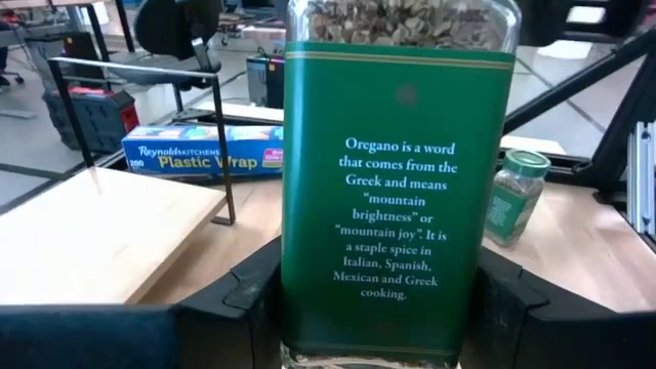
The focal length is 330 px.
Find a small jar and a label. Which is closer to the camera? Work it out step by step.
Small jar: pixel (518, 186), depth ≈ 35.1 cm
Label: pixel (395, 109), depth ≈ 6.3 cm
Compare the depths: 6.3 < 35.1
Closer to the camera: label
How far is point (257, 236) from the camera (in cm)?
39.4
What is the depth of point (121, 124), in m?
2.080
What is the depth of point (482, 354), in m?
0.077
